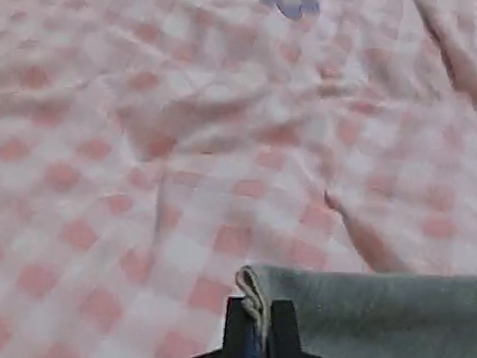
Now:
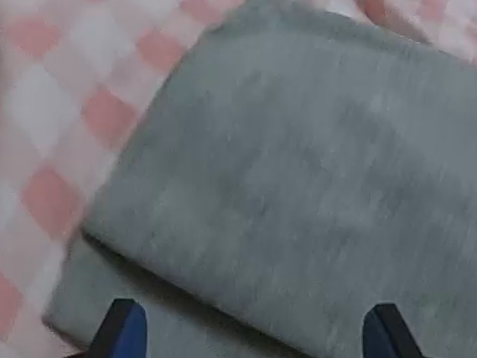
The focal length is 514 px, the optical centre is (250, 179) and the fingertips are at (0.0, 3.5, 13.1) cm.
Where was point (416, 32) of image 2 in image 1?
[425, 264]
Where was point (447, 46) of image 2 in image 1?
[462, 269]
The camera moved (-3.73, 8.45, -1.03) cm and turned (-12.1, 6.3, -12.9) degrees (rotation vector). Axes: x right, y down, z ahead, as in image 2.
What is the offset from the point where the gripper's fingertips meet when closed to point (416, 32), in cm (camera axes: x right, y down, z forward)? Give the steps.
Same point in image 1: (425, 264)
Lens distortion: too large to triangulate
Depth ≈ 24.1 cm
Right of the camera ≈ 8.3 cm
Down from the camera ≈ -7.4 cm
Offset = (right, down, depth) - fingertips = (8.3, -7.4, 24.1) - (0.0, 3.5, 13.1) = (8.3, -10.9, 11.0) cm
Would the fingertips close on that exact spot? no
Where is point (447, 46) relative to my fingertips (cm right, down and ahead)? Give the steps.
Same point in image 1: (462, 269)
Lens distortion: too large to triangulate
Depth ≈ 25.2 cm
Right of the camera ≈ 10.4 cm
Down from the camera ≈ -7.1 cm
Offset = (right, down, depth) - fingertips = (10.4, -7.1, 25.2) - (0.0, 3.5, 13.1) = (10.4, -10.6, 12.1) cm
Would the fingertips close on that exact spot? no
